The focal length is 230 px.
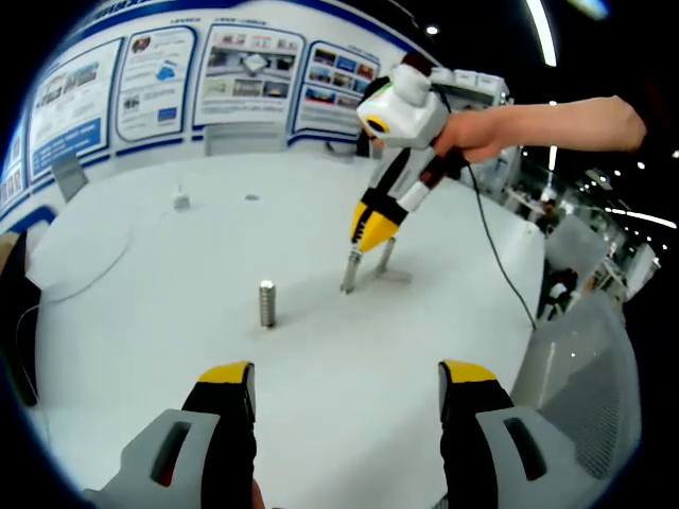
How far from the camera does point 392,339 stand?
9.39 inches

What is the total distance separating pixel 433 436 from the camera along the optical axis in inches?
5.77

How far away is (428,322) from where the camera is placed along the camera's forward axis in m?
0.27

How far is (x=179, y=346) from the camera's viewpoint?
16.9 cm

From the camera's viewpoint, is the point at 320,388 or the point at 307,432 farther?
the point at 320,388

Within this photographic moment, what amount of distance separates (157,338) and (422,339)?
0.30 meters

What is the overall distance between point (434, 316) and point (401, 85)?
27.5 centimetres

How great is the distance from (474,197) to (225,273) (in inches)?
53.91

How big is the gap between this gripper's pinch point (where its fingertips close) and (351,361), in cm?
10.2

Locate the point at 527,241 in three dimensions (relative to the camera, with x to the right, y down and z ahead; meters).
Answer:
(0.826, -0.082, 0.758)

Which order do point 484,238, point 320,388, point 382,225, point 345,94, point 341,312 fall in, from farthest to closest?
point 345,94, point 484,238, point 341,312, point 382,225, point 320,388

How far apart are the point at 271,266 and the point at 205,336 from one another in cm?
13.8

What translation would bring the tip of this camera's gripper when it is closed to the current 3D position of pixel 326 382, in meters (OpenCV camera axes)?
(-0.019, 0.054, 0.068)

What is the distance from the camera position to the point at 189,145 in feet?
4.78

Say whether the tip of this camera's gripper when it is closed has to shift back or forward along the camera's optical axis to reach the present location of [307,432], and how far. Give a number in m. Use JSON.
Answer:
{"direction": "forward", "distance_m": 0.025}

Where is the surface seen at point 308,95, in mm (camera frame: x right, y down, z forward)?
(-355, -1653, 1823)

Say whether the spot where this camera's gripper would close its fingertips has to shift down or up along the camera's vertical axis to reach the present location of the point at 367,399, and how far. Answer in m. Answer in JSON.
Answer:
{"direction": "down", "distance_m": 0.068}

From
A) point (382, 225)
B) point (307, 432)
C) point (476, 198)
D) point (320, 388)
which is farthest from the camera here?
point (476, 198)

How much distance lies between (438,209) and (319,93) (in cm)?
202.0

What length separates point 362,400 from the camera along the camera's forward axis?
17.4cm

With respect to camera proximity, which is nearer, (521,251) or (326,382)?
(326,382)

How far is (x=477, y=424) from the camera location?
0.05 meters

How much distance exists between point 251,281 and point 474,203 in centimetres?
115.0

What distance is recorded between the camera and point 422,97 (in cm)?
15.4

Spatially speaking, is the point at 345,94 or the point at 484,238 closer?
the point at 484,238

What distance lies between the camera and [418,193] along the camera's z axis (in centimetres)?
20.1

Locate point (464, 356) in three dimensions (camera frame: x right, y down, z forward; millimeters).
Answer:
(149, 120, 230)
